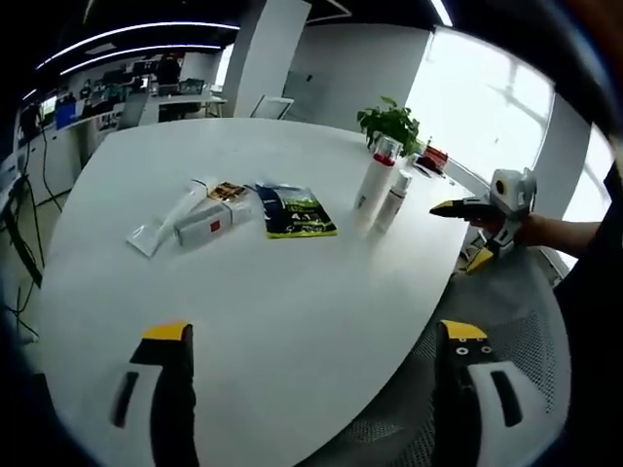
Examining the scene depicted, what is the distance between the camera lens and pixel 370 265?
1.003ft

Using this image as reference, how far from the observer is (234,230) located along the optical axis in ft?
0.93

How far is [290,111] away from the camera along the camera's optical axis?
10.784ft

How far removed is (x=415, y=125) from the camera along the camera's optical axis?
97.1 centimetres

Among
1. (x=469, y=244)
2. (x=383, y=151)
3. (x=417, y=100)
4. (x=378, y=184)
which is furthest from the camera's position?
(x=417, y=100)

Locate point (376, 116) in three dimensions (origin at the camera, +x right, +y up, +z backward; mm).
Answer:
(332, 638, -962)

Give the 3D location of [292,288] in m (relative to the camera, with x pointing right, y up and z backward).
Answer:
(-0.027, -0.066, -0.236)

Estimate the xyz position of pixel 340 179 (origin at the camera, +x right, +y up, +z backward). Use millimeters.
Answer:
(67, 145, -546)

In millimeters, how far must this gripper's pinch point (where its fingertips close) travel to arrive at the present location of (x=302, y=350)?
86

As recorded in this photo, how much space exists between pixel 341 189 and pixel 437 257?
0.28m

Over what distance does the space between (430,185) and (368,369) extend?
988 millimetres

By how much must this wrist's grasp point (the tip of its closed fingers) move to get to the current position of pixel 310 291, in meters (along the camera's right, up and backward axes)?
(-0.004, -0.020, -0.116)

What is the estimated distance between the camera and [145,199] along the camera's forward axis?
10.69 inches

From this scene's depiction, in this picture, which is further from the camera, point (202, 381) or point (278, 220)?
point (278, 220)

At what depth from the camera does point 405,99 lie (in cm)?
204.5

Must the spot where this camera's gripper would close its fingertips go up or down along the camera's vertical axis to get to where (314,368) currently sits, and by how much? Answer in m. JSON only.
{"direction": "down", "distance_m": 0.079}

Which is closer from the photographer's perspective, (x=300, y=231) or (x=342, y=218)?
(x=300, y=231)

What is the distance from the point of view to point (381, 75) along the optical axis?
2097 millimetres

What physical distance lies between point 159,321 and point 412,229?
0.49 meters

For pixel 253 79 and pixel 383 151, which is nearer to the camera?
pixel 383 151

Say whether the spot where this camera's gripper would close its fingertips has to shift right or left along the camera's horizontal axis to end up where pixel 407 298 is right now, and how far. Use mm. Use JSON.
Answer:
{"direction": "right", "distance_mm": 137}

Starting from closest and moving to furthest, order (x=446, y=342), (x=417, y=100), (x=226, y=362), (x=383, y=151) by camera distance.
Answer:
(x=446, y=342), (x=226, y=362), (x=383, y=151), (x=417, y=100)

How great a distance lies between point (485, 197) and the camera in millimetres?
281

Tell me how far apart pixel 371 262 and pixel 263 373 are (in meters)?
0.23

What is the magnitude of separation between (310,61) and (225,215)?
3.81m

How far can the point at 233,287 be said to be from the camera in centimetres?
21.3

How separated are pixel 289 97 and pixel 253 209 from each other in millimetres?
3802
